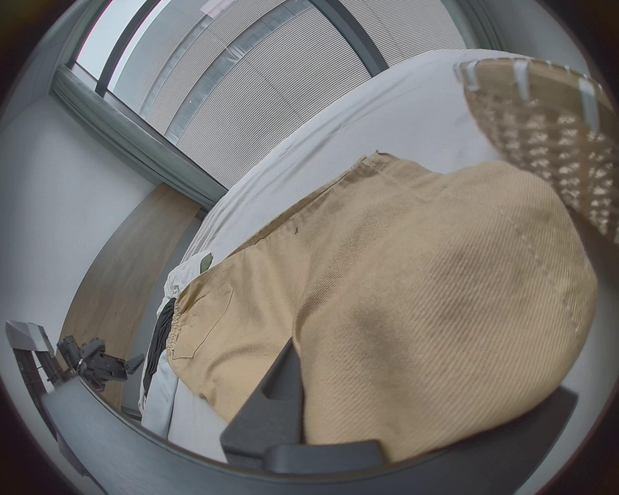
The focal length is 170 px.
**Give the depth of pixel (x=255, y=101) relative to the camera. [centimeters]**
81.5 centimeters

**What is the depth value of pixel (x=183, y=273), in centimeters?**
45.6 centimeters

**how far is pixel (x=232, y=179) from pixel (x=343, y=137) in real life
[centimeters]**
113.7 centimeters

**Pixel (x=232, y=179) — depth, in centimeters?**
117.2 centimeters

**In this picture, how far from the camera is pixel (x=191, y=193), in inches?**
43.4 inches

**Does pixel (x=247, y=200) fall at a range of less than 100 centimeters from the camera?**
yes

